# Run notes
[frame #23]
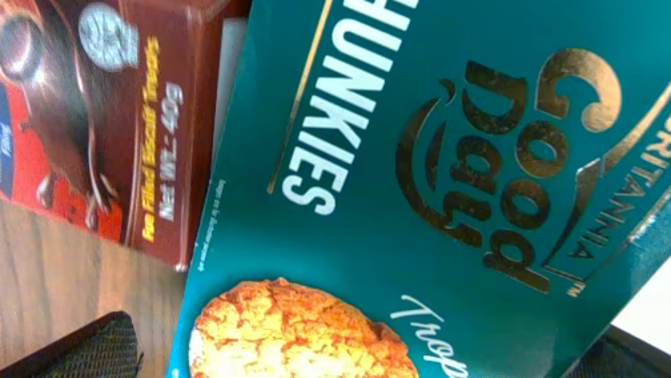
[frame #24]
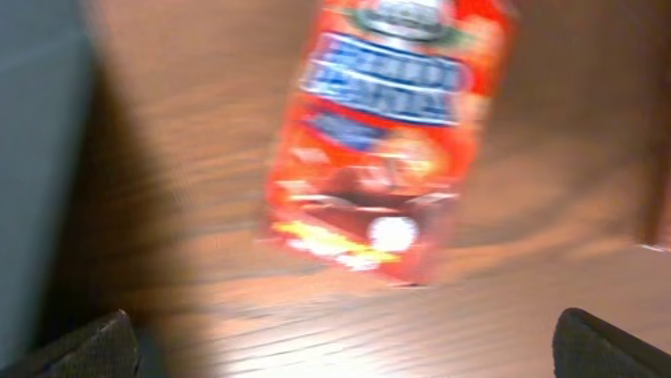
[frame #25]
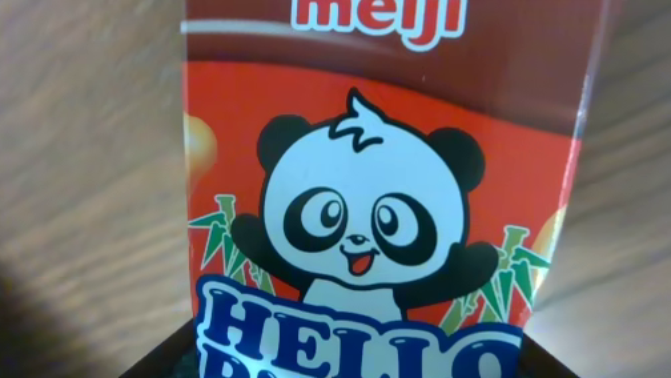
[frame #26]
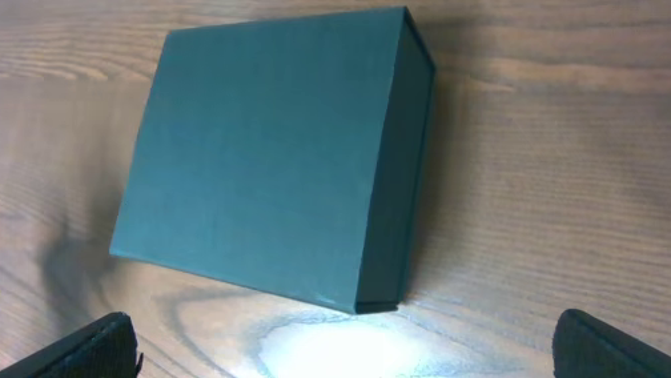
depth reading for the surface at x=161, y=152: 31.5 cm
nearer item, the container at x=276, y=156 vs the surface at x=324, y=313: The container at x=276, y=156
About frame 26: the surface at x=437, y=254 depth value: 29.7 cm
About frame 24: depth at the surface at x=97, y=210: 23.5 cm
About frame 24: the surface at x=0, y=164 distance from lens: 20.4 cm
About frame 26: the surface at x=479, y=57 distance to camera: 31.2 cm
